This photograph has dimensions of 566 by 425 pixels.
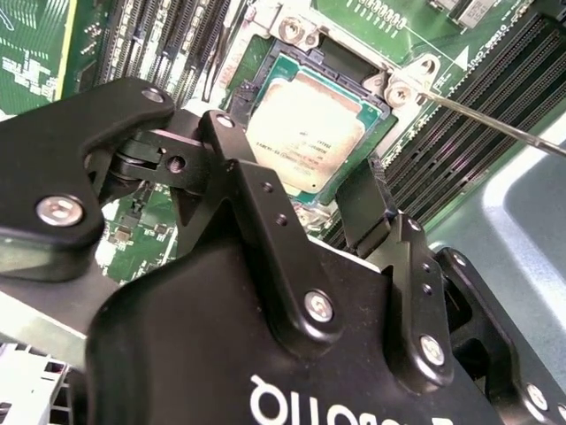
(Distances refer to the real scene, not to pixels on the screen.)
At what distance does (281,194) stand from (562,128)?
131mm

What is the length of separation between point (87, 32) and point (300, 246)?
88mm

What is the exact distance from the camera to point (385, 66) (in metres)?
0.123

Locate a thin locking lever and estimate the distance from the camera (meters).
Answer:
(495, 123), 0.102 meters

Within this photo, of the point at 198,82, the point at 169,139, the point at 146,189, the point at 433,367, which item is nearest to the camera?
the point at 433,367

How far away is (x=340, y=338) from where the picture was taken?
0.073m

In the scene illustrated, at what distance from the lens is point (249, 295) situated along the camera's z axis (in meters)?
0.071

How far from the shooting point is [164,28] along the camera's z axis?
11.6 centimetres

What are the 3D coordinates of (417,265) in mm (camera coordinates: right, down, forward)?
(40, 16, 101)

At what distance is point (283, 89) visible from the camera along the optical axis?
12.6 centimetres

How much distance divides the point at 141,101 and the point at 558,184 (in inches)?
6.20

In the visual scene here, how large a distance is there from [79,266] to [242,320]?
0.031m

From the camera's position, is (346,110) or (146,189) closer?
(346,110)

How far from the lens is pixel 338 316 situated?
0.226 feet

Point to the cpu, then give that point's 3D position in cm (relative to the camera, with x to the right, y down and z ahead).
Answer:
(301, 134), at (0.8, -3.0, 13.6)

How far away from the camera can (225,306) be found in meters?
0.066

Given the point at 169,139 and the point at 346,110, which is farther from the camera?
the point at 346,110

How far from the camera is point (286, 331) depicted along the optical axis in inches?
2.52

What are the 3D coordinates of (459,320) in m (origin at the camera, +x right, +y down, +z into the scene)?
(0.058, 0.035, 0.112)
